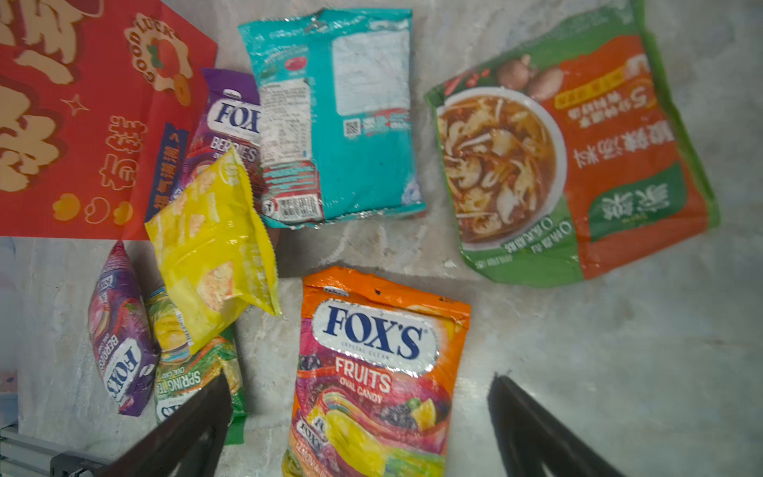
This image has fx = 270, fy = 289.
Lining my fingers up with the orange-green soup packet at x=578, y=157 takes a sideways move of one hundred thirty-one millimetres right.
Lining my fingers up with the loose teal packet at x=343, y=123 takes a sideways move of eleven millimetres left.
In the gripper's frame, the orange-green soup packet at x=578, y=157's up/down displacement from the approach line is fifty-seven millimetres up.
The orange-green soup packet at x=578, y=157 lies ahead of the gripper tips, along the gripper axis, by ninety-eight millimetres.
